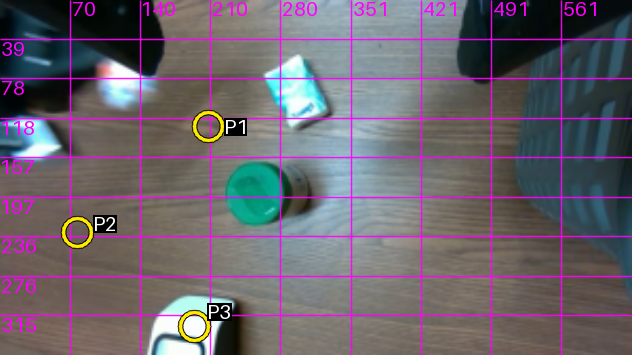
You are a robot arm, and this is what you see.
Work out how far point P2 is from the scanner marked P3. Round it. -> 11in
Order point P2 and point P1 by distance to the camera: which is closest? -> point P1
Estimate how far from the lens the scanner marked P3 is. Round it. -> 15in
